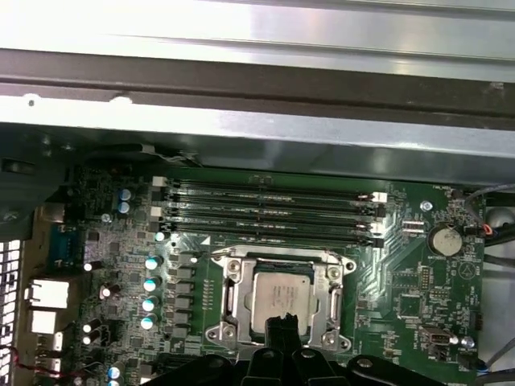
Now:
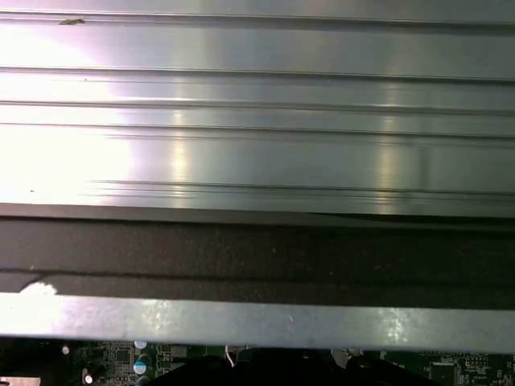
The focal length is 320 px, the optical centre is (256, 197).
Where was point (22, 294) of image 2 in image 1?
[111, 103]
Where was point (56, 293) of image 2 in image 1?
[133, 102]
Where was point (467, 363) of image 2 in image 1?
[431, 296]
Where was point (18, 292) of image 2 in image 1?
[108, 101]
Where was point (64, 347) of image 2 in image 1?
[87, 264]
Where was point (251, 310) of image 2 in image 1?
[247, 116]
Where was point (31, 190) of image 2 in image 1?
hidden
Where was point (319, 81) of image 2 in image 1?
[315, 53]
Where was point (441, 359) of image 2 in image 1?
[409, 292]
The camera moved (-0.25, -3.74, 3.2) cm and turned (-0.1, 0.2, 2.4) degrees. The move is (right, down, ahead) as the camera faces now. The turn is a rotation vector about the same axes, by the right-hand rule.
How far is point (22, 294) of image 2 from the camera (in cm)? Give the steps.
In image 1: (111, 103)
Lens distortion: small
Corrected for the turn = (111, 103) rotated by (0.1, -0.2, -2.4) degrees = (106, 108)
Shift in y = 108 − 294 = -186 px
Pixels from centre = 108 − 197 = -89 px
Depth = (focal length × move down − pixels from centre × move ahead) ÷ shift = (320 × (-3.74) − (-89) × 3.2) ÷ (-186) = (-1196.8 − (-284.8)) ÷ (-186) = -912 ÷ (-186) = 4.9 cm
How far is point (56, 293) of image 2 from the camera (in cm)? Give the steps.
In image 1: (133, 102)
Lens distortion: small
Corrected for the turn = (133, 102) rotated by (0.1, -0.2, -2.4) degrees = (128, 107)
Shift in y = 107 − 293 = -186 px
Pixels from centre = 107 − 197 = -90 px
Depth = (focal length × move down − pixels from centre × move ahead) ÷ shift = (320 × (-3.74) − (-90) × 3.2) ÷ (-186) = (-1196.8 − (-288)) ÷ (-186) = -908.8 ÷ (-186) = 4.9 cm
